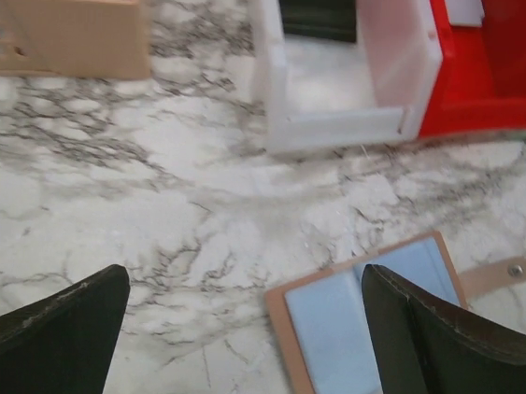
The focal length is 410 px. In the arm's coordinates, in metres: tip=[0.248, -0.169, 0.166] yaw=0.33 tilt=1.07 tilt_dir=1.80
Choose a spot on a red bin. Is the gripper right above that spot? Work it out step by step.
Red bin: pixel (511, 59)
Where the gripper would land: (213, 288)
Error right in the image ~ 0.251 m
Error up in the image ~ 0.197 m
Image right, in the arm's axes = (cos(yaw), sin(yaw)) = (cos(0.33), sin(0.33)) = (0.946, 0.324)
Image up, in the arm's axes = (-sin(yaw), cos(yaw)) = (-0.324, 0.946)
Move = error right * image right + error up * image up = 0.251 * (0.946, 0.324) + 0.197 * (-0.324, 0.946) = (0.174, 0.268) m
Goal = tip + move = (0.248, -0.169) + (0.174, 0.268) = (0.422, 0.099) m
Distance to move = sqrt(0.174**2 + 0.268**2) = 0.320 m
Lined up (within 0.02 m)? 0.320 >= 0.02, so no
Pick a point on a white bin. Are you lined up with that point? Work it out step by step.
White bin: pixel (343, 101)
Where the gripper would land: (213, 288)
Error right in the image ~ 0.104 m
Error up in the image ~ 0.156 m
Image right, in the arm's axes = (cos(yaw), sin(yaw)) = (cos(0.33), sin(0.33)) = (0.946, 0.324)
Image up, in the arm's axes = (-sin(yaw), cos(yaw)) = (-0.324, 0.946)
Move = error right * image right + error up * image up = 0.104 * (0.946, 0.324) + 0.156 * (-0.324, 0.946) = (0.048, 0.181) m
Goal = tip + move = (0.248, -0.169) + (0.048, 0.181) = (0.296, 0.012) m
Distance to move = sqrt(0.048**2 + 0.181**2) = 0.187 m
Lined up (within 0.02 m)? 0.187 >= 0.02, so no
